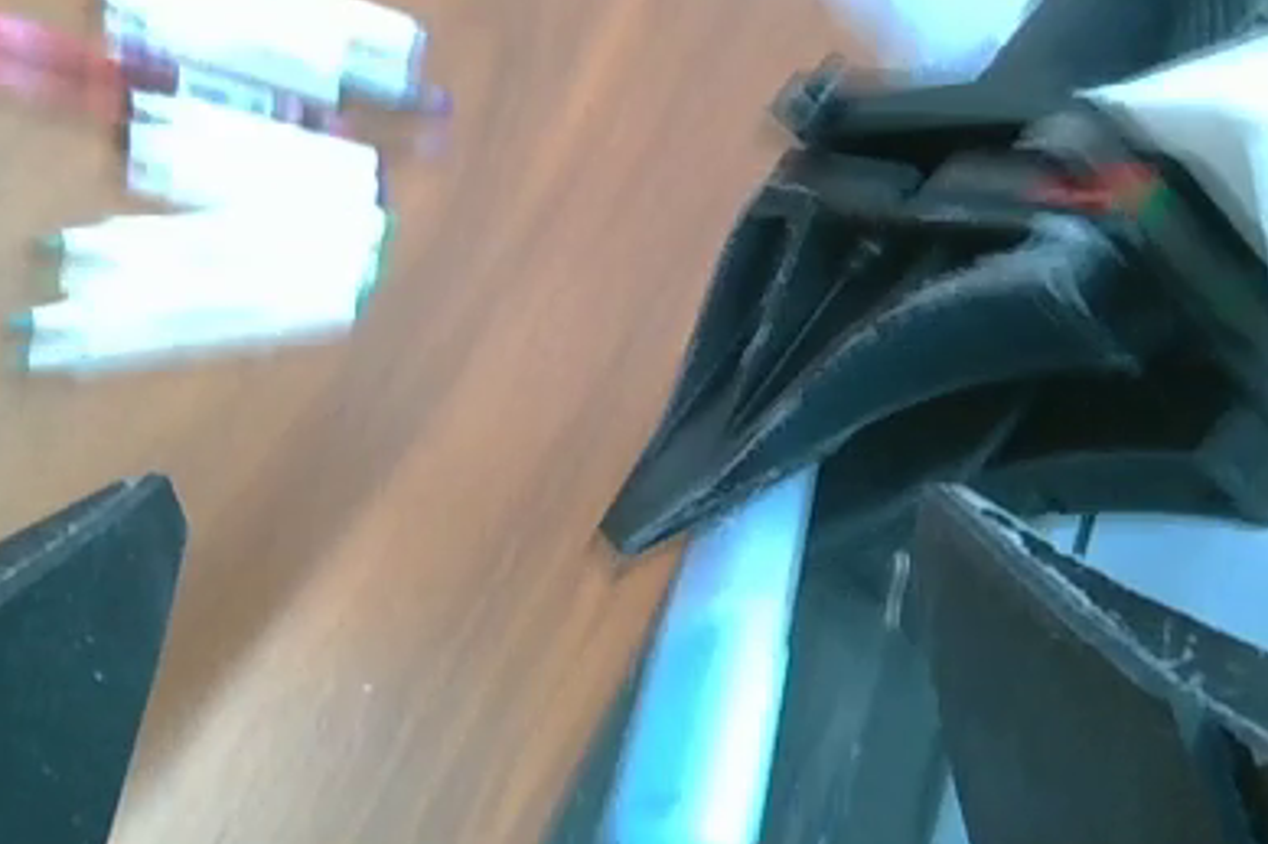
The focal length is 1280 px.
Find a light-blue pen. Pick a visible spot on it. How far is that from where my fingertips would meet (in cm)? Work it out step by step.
Where the fingertips would meet: pixel (540, 514), depth ≈ 14.8 cm
Light-blue pen: pixel (695, 764), depth ≈ 20.3 cm
Forward = object depth - fingertip depth = 20.3 - 14.8 = 5.5 cm
Right of the fingertips ≈ 2.2 cm
Down from the fingertips ≈ 4.9 cm
Straight-line distance = √(forward² + right² + down²) = √(5.5² + 2.2² + 4.9²) = 7.7 cm
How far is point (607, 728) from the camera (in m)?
0.40
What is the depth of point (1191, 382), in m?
0.19
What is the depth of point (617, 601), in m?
0.43
